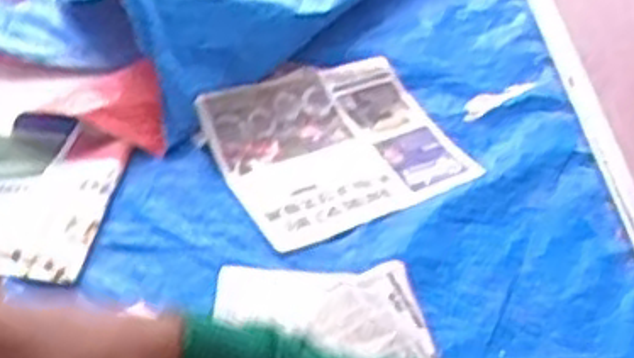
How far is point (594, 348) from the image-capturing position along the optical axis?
1.175 meters

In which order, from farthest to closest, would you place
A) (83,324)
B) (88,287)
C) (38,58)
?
(38,58)
(88,287)
(83,324)

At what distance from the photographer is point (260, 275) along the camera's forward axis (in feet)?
3.984

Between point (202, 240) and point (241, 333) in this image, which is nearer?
point (241, 333)

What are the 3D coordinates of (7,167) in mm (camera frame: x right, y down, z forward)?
(-407, -16, 1319)

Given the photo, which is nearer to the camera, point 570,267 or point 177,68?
point 570,267

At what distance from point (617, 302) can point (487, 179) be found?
24.3 centimetres

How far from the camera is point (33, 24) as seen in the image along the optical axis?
1564mm

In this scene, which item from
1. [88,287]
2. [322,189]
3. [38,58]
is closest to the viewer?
[88,287]

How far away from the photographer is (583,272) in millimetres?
1260

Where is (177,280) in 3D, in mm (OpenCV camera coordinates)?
(-169, 123, 1210)

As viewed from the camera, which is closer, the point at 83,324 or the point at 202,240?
the point at 83,324

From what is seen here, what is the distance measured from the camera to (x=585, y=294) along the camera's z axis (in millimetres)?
1228

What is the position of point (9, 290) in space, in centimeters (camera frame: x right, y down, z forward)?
(-35.8, 13.0, 115.5)

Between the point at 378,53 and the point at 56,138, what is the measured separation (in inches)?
19.13

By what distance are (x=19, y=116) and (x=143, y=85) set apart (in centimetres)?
17.2

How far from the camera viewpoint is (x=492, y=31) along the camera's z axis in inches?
62.23

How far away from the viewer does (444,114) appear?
1.456 metres

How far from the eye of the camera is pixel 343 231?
1.279 m

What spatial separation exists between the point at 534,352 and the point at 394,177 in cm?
31.6

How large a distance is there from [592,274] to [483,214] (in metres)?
0.152

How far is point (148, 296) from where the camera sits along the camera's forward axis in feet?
3.890

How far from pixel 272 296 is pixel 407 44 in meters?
0.494
